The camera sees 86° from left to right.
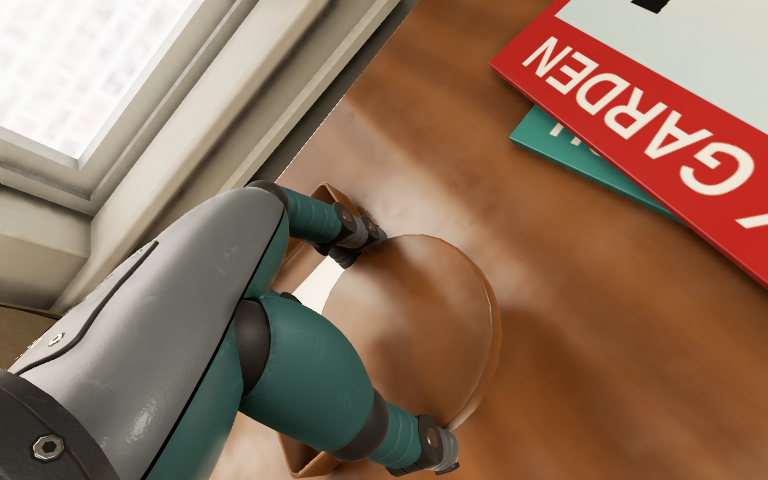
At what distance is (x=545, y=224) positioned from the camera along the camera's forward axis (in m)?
0.252

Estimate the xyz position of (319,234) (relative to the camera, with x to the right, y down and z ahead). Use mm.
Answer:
(-26, -2, 166)

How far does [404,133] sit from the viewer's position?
1.157ft

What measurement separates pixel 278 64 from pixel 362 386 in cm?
46.1

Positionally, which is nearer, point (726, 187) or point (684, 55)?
point (726, 187)

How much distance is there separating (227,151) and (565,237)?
0.456 meters

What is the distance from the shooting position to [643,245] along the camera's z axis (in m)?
0.217

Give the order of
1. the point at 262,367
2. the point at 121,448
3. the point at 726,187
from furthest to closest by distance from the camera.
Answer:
the point at 726,187 > the point at 262,367 > the point at 121,448

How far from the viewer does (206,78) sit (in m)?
0.539

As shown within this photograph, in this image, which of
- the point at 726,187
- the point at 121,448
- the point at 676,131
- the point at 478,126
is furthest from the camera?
the point at 478,126

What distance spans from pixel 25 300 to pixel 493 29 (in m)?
0.656

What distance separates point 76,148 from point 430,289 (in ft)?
6.232

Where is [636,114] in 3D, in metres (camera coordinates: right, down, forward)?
(0.139, -0.069, 0.227)

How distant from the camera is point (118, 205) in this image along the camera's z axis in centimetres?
56.3

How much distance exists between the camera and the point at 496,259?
263mm

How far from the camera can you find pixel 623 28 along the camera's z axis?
250mm

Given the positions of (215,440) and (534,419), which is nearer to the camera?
(215,440)

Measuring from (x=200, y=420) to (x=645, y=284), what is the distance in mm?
215

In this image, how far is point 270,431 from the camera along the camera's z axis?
1.056ft

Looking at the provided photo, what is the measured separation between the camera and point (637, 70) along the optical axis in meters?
0.236

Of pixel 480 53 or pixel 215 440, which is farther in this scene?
pixel 480 53

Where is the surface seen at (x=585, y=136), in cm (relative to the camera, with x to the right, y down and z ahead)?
(11.7, -6.0, 24.0)

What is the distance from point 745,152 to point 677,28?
87 mm
